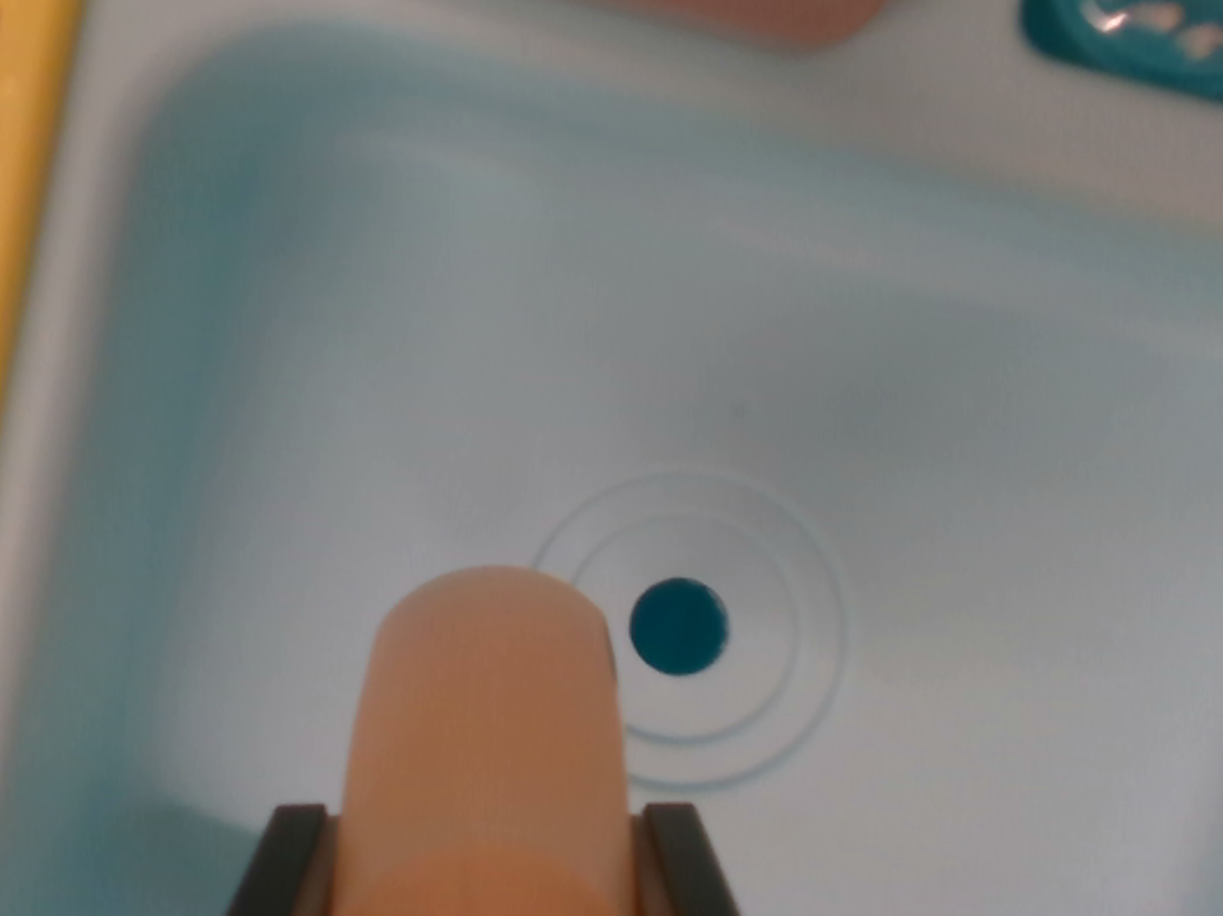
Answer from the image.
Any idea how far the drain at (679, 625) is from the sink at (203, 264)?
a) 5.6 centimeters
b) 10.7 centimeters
b
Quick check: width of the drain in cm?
1.8 centimeters.
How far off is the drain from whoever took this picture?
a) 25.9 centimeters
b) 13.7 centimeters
a
